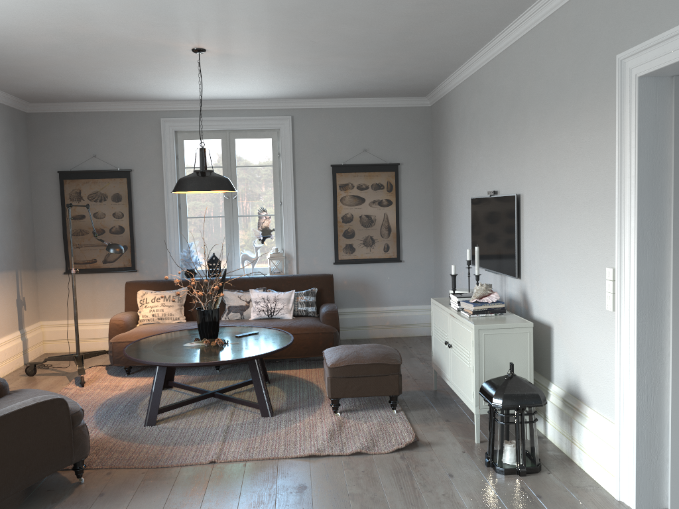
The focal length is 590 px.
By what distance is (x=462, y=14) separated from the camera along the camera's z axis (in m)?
3.82

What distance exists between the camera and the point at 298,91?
610 cm

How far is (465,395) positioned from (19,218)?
492cm

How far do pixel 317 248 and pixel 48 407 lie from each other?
13.0ft

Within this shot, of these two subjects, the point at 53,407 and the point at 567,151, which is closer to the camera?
the point at 53,407

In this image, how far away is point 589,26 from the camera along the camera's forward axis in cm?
315

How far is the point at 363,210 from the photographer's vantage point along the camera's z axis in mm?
6709

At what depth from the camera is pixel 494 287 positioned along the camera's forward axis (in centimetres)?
479

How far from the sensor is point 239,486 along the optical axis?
10.6 feet

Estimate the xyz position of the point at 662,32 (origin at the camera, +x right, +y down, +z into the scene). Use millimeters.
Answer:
(1395, -943, 2537)

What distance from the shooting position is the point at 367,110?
6680mm

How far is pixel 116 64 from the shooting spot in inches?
190

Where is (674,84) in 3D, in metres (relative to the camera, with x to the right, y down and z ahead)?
(1.54, -0.76, 2.70)

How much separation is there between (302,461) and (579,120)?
255cm

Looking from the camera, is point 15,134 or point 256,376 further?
point 15,134

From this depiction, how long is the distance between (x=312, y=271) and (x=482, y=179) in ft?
8.09

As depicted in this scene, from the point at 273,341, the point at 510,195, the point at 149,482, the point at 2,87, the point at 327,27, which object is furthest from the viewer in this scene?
the point at 2,87

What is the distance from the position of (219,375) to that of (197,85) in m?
2.78

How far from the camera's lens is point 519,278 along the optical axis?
4254 millimetres

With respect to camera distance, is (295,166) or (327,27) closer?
(327,27)

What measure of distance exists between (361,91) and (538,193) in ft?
9.50

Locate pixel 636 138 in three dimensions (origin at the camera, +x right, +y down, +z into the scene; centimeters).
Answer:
(138, -52, 273)

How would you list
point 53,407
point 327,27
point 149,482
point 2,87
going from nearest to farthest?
point 53,407
point 149,482
point 327,27
point 2,87
